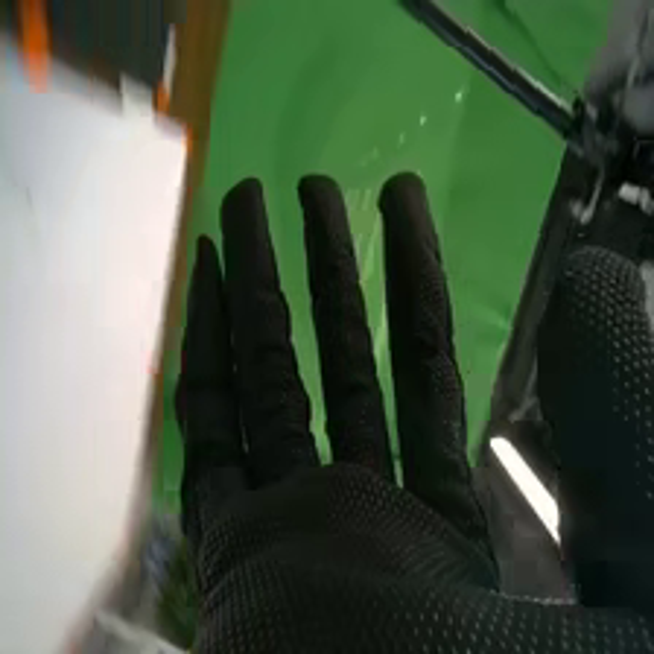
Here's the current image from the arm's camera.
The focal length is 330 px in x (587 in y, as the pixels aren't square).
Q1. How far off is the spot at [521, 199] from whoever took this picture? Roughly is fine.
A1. 1167 mm

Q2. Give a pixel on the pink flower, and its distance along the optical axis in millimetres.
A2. I can't answer that: there isn't a pink flower in the photo.

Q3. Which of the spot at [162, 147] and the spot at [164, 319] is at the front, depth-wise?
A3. the spot at [162, 147]

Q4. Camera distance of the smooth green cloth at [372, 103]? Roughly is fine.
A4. 1126 mm

